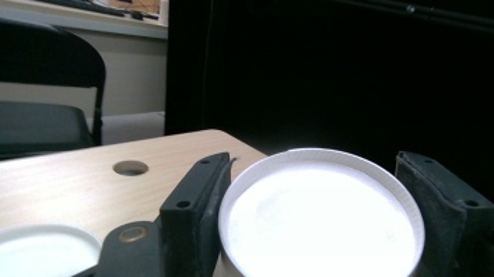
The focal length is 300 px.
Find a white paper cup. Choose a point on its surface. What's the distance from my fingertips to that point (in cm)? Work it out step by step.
Where the fingertips would meet: pixel (310, 175), depth ≈ 11.4 cm
White paper cup: pixel (322, 225), depth ≈ 8.2 cm
Forward = object depth - fingertip depth = 8.2 - 11.4 = -3.2 cm
Right of the fingertips ≈ 0.1 cm
Down from the fingertips ≈ 1.2 cm
Distance = √(forward² + right² + down²) = √((-3.2)² + 0.1² + 1.2²) = 3.4 cm
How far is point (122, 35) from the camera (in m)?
1.436
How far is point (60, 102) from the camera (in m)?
1.357
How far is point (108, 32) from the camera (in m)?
1.385
